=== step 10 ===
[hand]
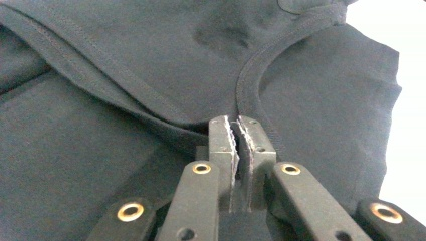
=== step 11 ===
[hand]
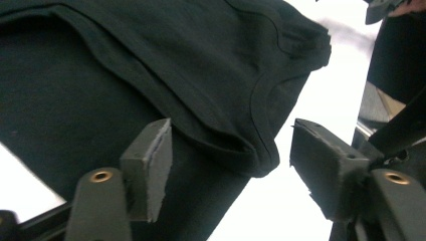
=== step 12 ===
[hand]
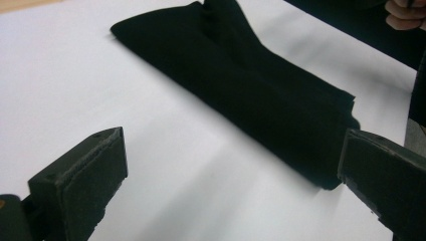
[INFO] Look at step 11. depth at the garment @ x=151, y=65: 19.0 cm
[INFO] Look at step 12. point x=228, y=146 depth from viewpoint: 22.9 cm
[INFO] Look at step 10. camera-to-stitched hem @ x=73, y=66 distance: 13.0 cm
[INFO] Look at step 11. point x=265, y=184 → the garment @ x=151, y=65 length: 13.8 cm
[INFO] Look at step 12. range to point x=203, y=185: 19.9 cm
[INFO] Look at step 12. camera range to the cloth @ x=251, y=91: 24.5 cm
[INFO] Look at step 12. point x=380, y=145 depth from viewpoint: 7.3 cm
